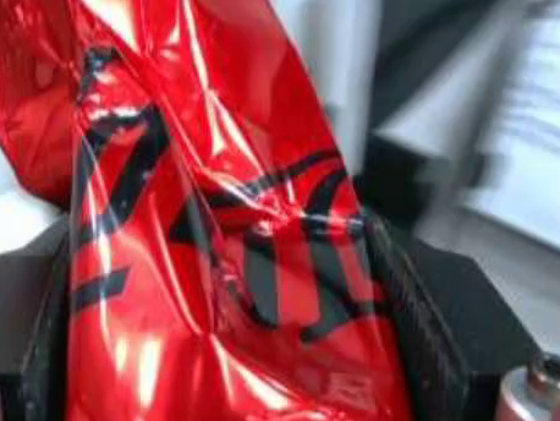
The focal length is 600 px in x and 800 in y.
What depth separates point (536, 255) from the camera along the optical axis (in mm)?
2360

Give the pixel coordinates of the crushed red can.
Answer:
(195, 187)

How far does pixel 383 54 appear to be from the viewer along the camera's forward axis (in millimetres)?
1062

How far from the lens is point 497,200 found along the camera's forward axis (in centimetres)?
224.8

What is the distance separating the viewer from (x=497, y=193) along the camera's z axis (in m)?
2.248

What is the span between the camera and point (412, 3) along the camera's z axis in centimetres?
105.3
